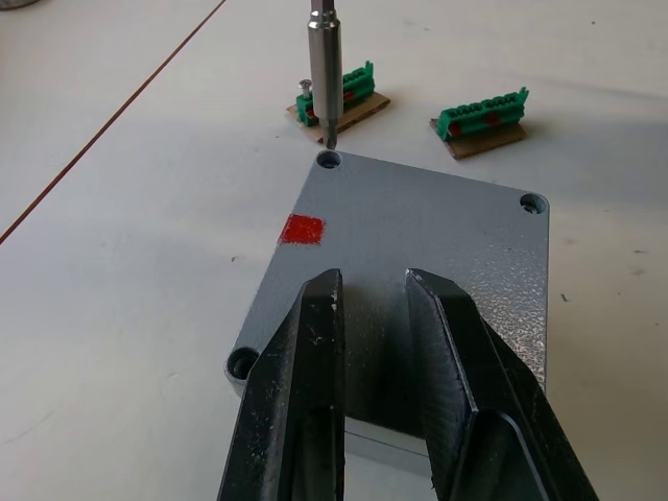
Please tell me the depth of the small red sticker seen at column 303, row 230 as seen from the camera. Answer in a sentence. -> The small red sticker seen at column 303, row 230 is at a depth of 0.113 m.
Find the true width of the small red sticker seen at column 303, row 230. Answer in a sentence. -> From the image, the width of the small red sticker seen at column 303, row 230 is estimated at 0.011 m.
